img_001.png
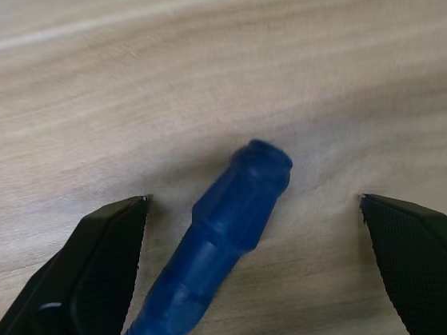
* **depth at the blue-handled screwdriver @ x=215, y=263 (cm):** 8.8
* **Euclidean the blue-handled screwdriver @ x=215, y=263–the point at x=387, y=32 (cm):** 9.2
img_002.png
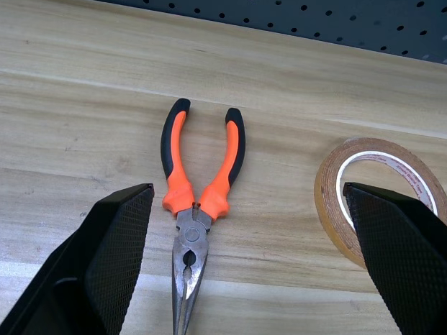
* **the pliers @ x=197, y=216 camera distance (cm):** 18.6
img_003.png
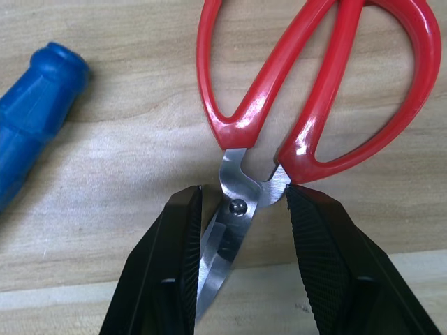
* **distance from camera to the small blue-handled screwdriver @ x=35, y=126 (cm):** 9.2
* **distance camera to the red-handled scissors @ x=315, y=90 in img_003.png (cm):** 9.9
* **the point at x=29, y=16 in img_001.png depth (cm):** 10.3
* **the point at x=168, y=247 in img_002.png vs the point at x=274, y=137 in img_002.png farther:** point at x=274, y=137 in img_002.png
